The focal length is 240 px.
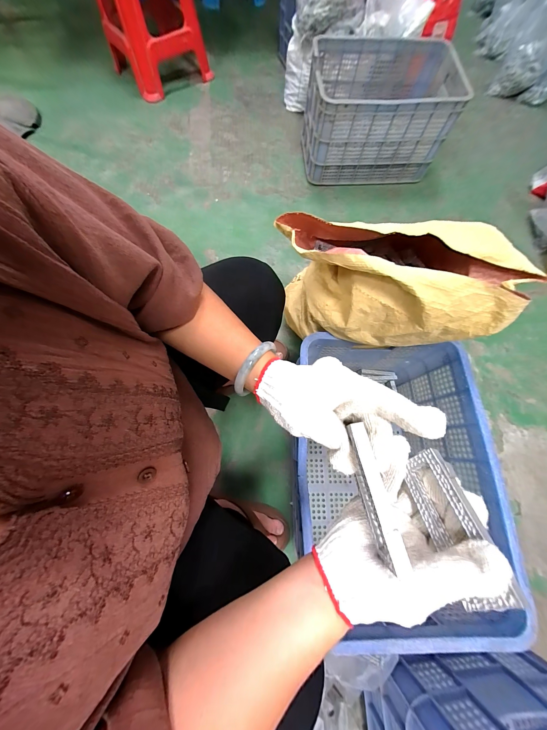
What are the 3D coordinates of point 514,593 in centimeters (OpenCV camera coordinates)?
(16.5, 15.6, 16.6)

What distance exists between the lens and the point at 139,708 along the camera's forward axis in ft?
0.541

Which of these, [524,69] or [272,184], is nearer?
[272,184]

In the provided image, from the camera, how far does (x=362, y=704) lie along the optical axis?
54.0 centimetres

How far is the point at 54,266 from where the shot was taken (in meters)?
0.127

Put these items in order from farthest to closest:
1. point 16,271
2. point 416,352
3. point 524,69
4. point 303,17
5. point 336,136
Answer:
1. point 524,69
2. point 303,17
3. point 336,136
4. point 416,352
5. point 16,271

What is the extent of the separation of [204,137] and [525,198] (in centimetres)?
147.9

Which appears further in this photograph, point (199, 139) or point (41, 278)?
point (199, 139)

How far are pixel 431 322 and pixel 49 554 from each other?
1.486 ft

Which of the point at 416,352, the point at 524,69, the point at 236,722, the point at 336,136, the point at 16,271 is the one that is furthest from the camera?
the point at 524,69

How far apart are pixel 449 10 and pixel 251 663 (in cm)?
202.1

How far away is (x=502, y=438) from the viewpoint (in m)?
0.732

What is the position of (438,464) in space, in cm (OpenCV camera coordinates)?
(15.7, 9.5, 23.0)

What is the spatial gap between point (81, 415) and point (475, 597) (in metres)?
0.299

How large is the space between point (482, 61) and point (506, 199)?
119.1 centimetres

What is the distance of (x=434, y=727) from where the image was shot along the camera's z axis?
14.44 inches

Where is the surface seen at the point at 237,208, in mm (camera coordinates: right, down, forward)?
(-149, -654, 1010)

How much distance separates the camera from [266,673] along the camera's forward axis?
186 millimetres

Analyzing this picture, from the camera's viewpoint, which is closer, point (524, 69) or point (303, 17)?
point (303, 17)

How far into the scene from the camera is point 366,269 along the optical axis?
1.166 feet

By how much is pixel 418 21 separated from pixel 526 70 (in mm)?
773

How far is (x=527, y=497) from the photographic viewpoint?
678 millimetres

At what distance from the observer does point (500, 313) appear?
0.331 meters
